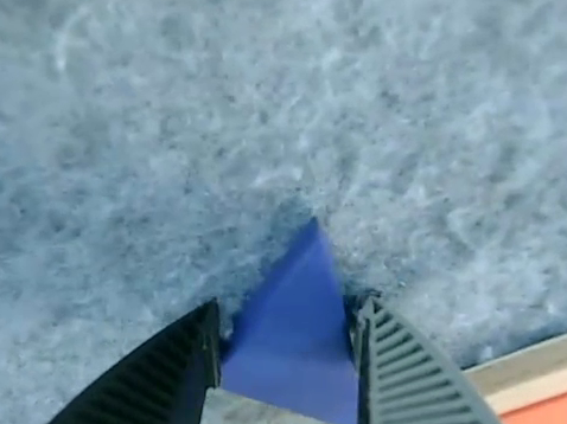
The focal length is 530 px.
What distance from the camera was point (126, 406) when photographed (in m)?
0.090

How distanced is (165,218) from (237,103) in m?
0.027

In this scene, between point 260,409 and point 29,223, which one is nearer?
point 29,223

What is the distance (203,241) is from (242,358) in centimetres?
3.0

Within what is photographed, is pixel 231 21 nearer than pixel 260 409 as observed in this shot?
Yes

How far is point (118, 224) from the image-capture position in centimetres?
10.4

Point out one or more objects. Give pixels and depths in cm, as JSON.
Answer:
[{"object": "dark blue triangle", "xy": [290, 335], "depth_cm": 11.4}]

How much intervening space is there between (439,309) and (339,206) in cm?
3.8

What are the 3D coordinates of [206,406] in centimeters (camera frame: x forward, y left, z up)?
(13.5, 2.0, -5.0)

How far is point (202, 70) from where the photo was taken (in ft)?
0.295

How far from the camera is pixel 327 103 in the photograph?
0.311 feet

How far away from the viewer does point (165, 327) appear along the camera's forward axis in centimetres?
11.1

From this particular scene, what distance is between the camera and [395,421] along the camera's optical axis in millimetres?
87

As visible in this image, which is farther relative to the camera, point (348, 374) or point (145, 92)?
point (348, 374)

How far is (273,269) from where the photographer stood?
11.2 cm

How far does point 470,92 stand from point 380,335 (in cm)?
4.9

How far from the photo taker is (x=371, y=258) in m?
0.114

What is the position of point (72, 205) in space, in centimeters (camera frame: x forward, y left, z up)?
(10.1, 4.0, 0.1)
